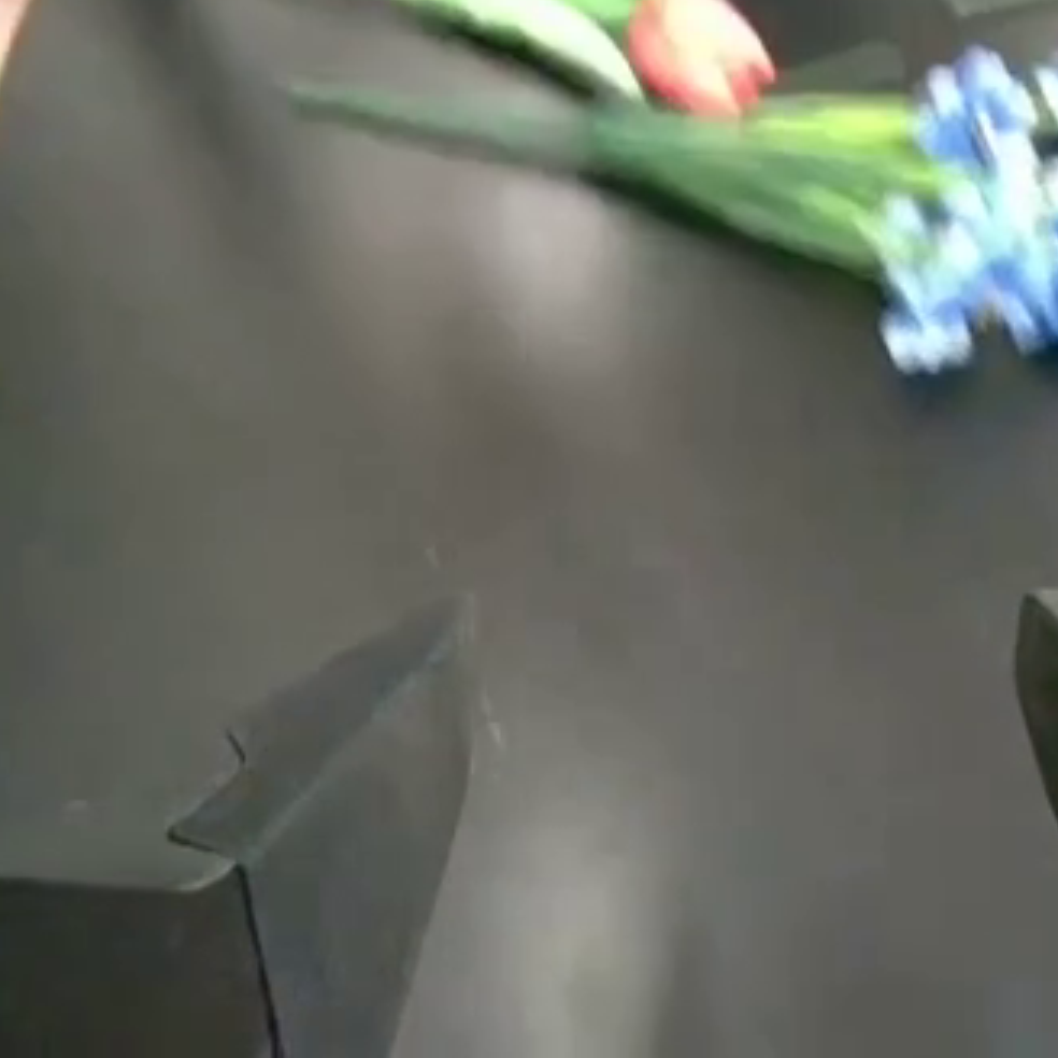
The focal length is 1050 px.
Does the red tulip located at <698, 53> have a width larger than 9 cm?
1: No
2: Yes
1
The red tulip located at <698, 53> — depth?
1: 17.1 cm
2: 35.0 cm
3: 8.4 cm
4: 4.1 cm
2
